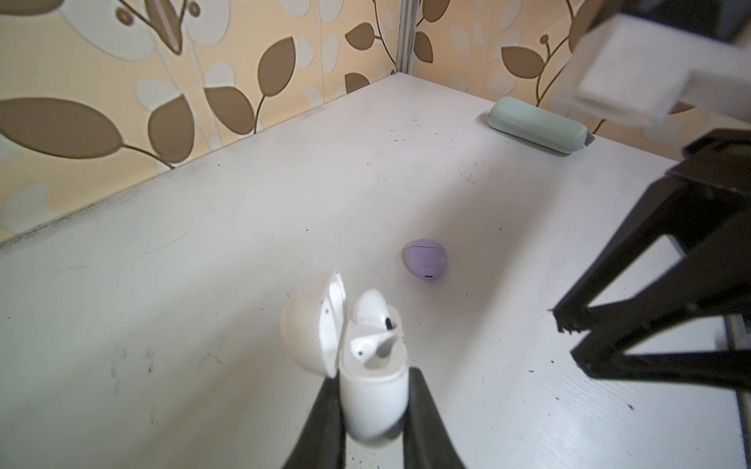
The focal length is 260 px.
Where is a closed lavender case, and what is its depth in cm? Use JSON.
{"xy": [425, 258], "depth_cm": 30.2}
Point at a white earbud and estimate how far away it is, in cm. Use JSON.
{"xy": [372, 307], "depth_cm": 9.6}
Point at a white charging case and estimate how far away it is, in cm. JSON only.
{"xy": [374, 402], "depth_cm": 6.9}
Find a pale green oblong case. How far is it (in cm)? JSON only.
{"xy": [536, 124], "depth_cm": 50.6}
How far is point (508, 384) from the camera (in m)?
0.238
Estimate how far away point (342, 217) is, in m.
0.369
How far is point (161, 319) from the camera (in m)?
0.262
